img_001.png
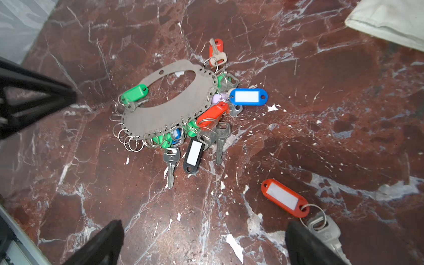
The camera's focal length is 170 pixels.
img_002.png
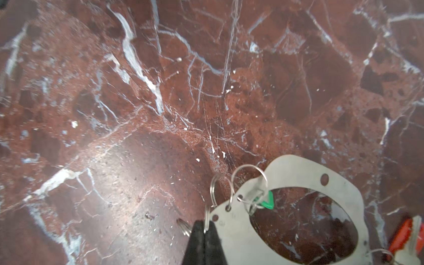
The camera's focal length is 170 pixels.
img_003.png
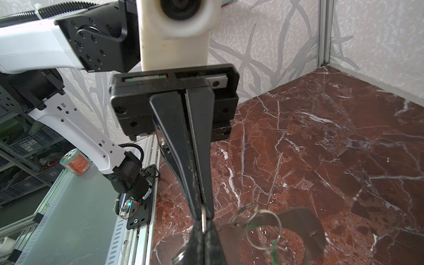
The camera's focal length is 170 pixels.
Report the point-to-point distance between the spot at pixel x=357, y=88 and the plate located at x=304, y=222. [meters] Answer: 0.427
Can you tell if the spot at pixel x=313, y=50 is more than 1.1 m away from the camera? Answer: No
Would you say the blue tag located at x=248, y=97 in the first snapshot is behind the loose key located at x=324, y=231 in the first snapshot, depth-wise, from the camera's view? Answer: Yes
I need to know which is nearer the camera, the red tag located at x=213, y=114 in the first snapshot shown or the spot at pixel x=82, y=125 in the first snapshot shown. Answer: red tag located at x=213, y=114 in the first snapshot shown
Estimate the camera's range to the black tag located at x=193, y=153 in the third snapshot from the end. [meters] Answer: 0.228
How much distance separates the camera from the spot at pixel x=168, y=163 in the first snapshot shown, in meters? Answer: 0.238
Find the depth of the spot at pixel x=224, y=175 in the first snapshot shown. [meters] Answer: 0.214
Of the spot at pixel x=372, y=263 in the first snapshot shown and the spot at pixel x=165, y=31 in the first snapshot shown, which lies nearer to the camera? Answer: spot at pixel x=372, y=263 in the first snapshot shown
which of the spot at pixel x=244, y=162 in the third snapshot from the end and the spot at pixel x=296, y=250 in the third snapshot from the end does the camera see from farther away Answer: spot at pixel x=244, y=162 in the third snapshot from the end
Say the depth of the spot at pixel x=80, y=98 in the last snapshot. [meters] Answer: 0.648
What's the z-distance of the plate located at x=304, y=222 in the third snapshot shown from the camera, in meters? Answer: 0.337
